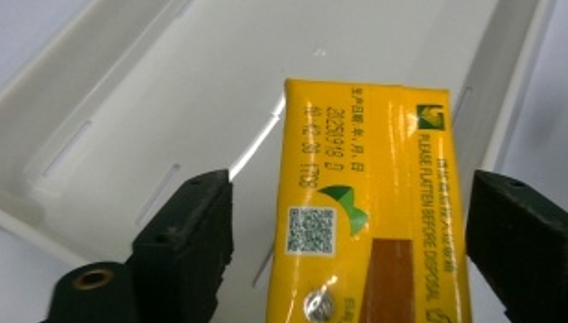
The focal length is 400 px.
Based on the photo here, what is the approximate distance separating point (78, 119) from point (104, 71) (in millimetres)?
30

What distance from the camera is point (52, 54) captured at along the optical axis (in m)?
0.20

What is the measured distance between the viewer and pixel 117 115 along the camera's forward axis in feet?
0.73

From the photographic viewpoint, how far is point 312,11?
0.822 ft

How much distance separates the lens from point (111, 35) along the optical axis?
226mm

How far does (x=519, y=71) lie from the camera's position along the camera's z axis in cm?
18.4

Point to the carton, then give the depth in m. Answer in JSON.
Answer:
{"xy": [371, 229], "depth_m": 0.082}

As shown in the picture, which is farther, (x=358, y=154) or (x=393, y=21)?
(x=393, y=21)

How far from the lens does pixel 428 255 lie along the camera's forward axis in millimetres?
79

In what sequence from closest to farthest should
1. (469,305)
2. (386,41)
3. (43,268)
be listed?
(469,305), (43,268), (386,41)

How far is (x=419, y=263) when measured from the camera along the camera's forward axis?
79 millimetres

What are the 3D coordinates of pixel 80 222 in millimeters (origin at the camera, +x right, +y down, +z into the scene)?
(-97, 29, 199)

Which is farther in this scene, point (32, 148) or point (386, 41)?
point (386, 41)

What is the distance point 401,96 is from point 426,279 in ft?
0.14

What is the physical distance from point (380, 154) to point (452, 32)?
0.19 metres

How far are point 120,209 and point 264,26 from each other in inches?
5.25

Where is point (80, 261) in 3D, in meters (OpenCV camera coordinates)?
(-0.076, 0.038, 0.155)

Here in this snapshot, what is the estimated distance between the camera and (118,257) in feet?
0.63
